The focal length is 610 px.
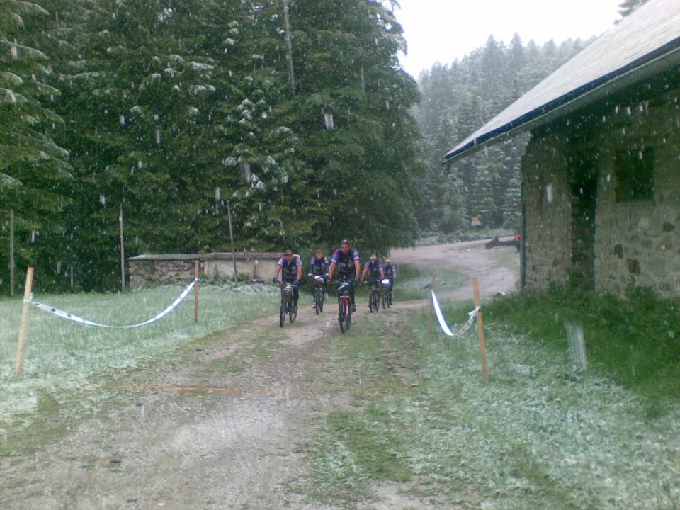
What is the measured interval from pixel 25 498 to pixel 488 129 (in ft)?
30.3

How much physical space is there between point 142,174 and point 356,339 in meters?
17.7

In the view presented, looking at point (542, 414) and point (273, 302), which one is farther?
point (273, 302)

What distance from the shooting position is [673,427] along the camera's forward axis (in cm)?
530

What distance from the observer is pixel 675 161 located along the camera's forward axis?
7879 mm

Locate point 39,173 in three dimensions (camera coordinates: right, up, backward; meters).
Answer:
(-11.31, 3.05, -22.80)

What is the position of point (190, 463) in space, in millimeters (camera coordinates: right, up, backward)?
(-1293, -1800, -5230)

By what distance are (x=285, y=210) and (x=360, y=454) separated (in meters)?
20.1

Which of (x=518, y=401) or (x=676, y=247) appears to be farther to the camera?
(x=676, y=247)

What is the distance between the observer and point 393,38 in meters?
28.3

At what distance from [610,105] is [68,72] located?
2457 cm

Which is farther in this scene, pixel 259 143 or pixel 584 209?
pixel 259 143

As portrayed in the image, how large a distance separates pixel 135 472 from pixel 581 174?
29.6 feet

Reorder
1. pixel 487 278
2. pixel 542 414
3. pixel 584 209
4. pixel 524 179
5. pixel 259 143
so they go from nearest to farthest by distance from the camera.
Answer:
pixel 542 414 → pixel 584 209 → pixel 524 179 → pixel 259 143 → pixel 487 278

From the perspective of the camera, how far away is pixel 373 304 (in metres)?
16.5

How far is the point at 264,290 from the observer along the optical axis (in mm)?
20547

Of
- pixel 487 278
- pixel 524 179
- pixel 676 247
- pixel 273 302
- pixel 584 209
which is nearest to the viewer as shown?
pixel 676 247

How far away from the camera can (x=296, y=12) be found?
27703 millimetres

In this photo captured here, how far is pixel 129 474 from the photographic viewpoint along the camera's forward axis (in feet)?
16.4

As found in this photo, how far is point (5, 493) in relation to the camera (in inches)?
181

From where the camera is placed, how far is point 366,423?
6.30m

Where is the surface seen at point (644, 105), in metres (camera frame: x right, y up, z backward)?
(4.23, 2.08, -8.43)

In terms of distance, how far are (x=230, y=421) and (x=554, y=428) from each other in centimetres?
323
